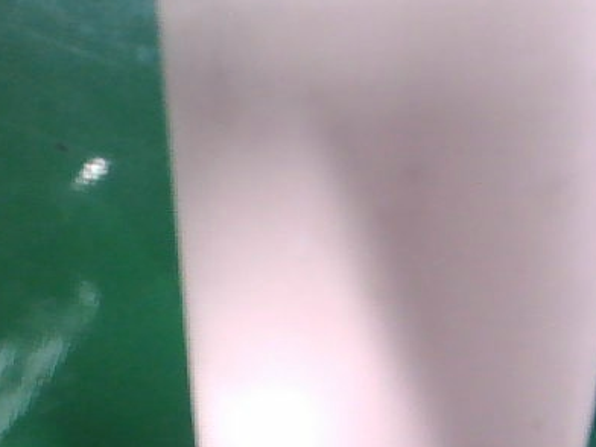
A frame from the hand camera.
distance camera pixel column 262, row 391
7.9 centimetres
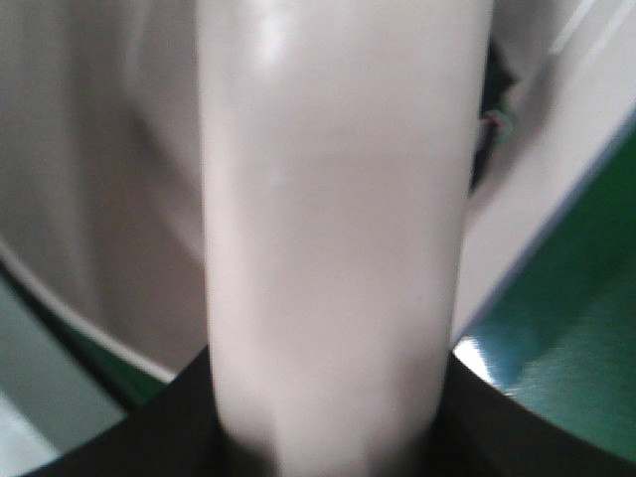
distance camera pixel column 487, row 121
15.9 centimetres
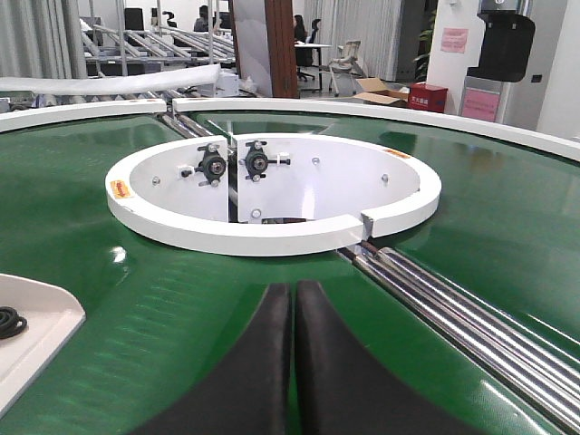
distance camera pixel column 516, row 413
40.7 centimetres
